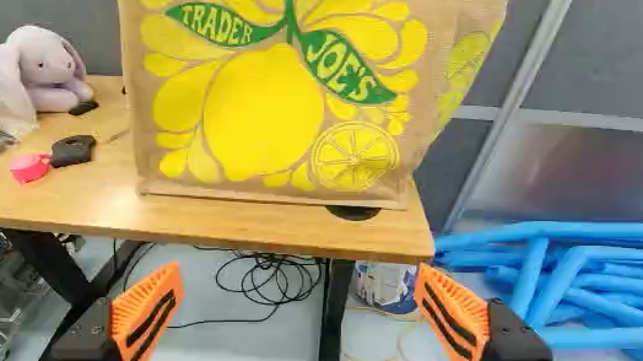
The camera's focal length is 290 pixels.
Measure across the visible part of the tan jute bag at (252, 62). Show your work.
Actual size ≈ 43.6 cm
Opposite edges: (121, 48), (469, 87)
Size in pixels = √((469 − 121)² + (87 − 48)²) = 350 px
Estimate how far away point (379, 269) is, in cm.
100.5
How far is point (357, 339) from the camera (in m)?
1.008
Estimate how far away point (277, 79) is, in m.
0.406
